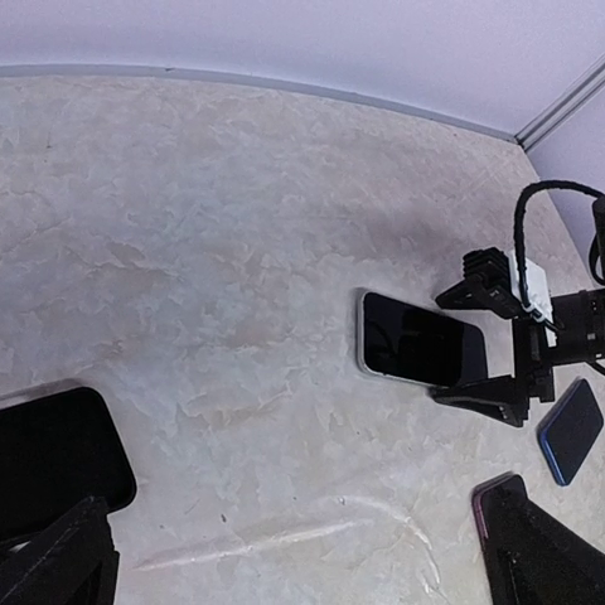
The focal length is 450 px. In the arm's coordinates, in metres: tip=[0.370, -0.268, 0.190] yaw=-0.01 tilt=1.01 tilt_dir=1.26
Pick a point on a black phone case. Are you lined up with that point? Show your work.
Black phone case: at (22, 463)
Going straight down, the gripper lands at: (170, 519)
Offset right in the image ≈ -0.091 m
Offset up in the image ≈ 0.022 m
Image right, in the arm's axes = (cos(yaw), sin(yaw)) = (cos(-0.01), sin(-0.01)) = (1.000, -0.010)
Image up, in the arm's axes = (-sin(yaw), cos(yaw)) = (0.010, 1.000)
Move = offset right × image right + offset up × image up = -0.091 × (1.000, -0.010) + 0.022 × (0.010, 1.000) = (-0.091, 0.023) m
Goal = tip + move = (0.370, -0.268) + (-0.091, 0.023) = (0.279, -0.245) m
Distance to move = √((-0.091)² + 0.023²) = 0.094 m
Lined up (within 0.02 m)? 0.094 ≥ 0.02, so no
